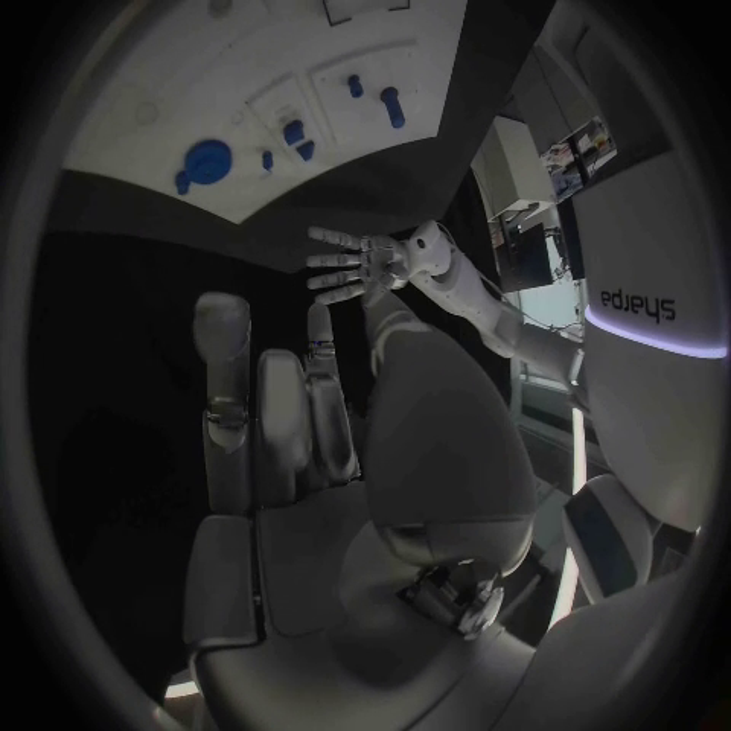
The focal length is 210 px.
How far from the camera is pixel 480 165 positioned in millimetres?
1119

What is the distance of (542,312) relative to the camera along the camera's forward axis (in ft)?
8.57

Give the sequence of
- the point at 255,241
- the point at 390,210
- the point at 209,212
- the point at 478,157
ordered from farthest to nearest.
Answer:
the point at 478,157
the point at 390,210
the point at 255,241
the point at 209,212

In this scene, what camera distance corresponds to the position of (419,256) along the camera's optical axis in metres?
0.37

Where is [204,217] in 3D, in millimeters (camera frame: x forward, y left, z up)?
(253, 265, 202)

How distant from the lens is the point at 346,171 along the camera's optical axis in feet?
0.97

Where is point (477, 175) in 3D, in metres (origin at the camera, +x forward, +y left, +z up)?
(1.187, -0.911, 1.181)

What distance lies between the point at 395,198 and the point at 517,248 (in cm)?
152.4

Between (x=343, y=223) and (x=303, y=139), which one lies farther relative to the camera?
(x=343, y=223)

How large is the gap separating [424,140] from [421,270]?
0.20m

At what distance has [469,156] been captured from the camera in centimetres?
29.9

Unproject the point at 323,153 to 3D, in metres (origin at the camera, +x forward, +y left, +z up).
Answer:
(0.236, 0.054, 0.248)

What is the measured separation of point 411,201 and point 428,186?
0.225 ft

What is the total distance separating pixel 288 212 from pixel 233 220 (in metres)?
0.11

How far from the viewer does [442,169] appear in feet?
1.12

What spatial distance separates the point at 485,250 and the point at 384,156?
50.80 inches

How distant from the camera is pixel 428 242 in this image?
0.35 meters

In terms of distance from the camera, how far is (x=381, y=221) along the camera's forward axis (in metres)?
0.55

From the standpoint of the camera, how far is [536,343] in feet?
1.34

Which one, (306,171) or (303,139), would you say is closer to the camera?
(303,139)

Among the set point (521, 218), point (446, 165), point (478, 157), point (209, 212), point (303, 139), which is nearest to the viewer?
point (303, 139)

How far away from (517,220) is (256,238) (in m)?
2.13

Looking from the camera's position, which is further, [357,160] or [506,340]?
[506,340]
